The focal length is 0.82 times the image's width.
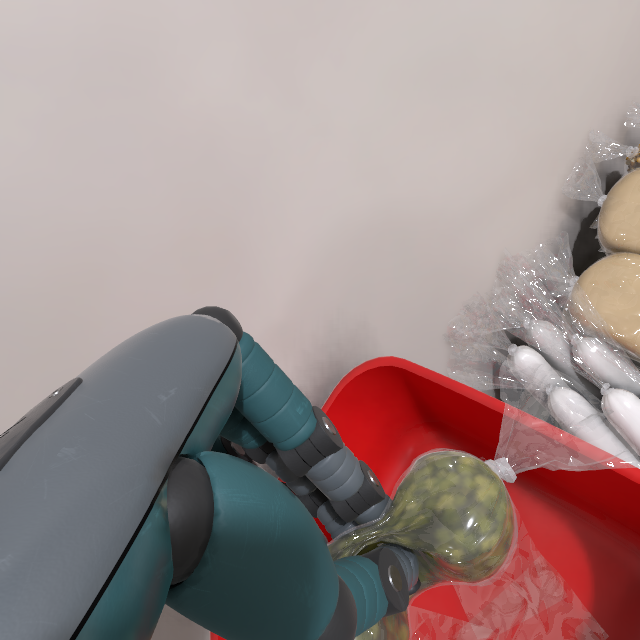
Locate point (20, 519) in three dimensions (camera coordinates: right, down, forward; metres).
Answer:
(-0.041, 0.028, 0.073)

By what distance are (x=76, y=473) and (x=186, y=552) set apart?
0.077 feet

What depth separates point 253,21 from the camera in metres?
0.24

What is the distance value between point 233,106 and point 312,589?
216 millimetres

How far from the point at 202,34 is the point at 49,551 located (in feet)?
0.74

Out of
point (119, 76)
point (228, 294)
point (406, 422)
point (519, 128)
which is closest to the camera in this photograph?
point (119, 76)

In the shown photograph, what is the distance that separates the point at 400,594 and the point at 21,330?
7.12 inches

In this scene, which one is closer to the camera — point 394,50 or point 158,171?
point 158,171

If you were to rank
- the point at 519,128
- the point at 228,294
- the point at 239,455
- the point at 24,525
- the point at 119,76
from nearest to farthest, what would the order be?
the point at 24,525, the point at 239,455, the point at 119,76, the point at 228,294, the point at 519,128

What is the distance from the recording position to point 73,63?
0.21 meters

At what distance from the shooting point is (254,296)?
0.29 m

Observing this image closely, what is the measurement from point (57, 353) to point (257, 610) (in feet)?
0.58

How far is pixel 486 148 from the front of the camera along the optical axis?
0.37 meters

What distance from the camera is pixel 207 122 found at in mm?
245

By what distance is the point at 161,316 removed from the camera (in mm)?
259

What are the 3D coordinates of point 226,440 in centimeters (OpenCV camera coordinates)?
(-3.3, 4.2, 18.4)

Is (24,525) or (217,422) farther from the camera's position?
(217,422)

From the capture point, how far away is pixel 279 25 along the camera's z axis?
0.25 metres

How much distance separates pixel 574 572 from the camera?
0.26 metres

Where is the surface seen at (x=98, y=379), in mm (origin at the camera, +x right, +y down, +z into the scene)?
(-44, 12, 105)

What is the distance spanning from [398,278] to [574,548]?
18.5 centimetres

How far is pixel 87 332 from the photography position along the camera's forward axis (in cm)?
23.9
